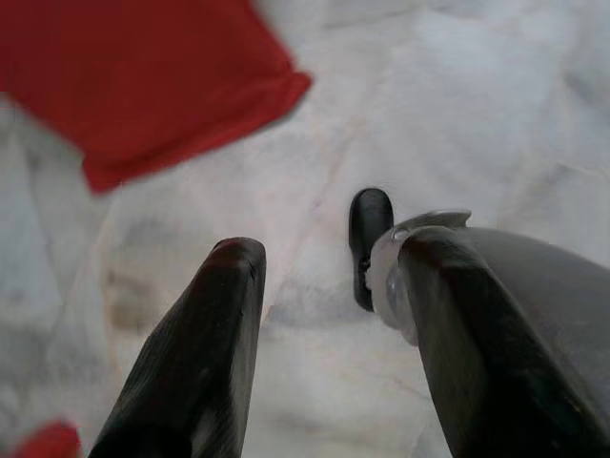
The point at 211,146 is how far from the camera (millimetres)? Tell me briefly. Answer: That's 608 millimetres.
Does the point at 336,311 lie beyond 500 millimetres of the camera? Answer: yes
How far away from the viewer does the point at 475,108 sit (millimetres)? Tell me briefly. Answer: Looks like 616 millimetres.
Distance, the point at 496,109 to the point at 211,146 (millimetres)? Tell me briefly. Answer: Straight line: 457 millimetres.
